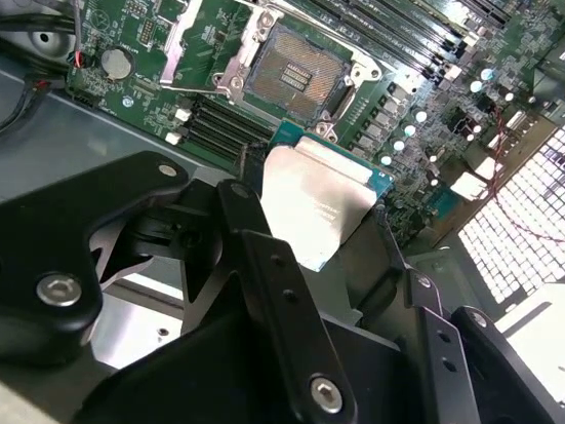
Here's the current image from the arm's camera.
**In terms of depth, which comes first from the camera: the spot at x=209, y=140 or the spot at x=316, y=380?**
the spot at x=316, y=380

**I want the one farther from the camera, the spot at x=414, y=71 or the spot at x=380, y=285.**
the spot at x=414, y=71

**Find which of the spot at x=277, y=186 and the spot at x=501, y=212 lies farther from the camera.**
the spot at x=501, y=212

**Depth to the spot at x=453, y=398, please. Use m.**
0.077 metres

